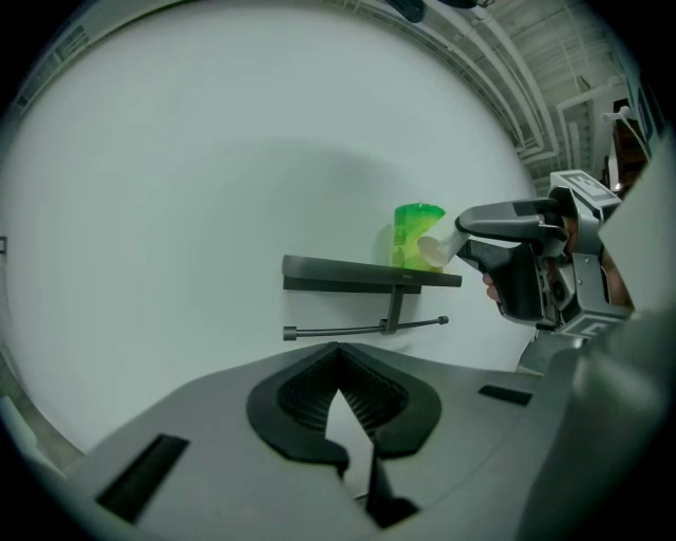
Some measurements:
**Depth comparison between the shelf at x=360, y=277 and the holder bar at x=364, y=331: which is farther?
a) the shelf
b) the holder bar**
b)

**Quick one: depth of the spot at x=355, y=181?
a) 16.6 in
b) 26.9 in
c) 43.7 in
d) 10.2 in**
d)

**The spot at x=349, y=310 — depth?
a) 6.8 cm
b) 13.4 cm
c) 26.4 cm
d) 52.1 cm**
c)

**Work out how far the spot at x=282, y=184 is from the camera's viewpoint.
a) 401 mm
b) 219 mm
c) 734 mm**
b)

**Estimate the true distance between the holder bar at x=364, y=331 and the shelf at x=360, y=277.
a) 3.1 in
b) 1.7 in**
a)

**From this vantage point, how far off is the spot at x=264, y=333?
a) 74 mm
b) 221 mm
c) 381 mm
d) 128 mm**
b)

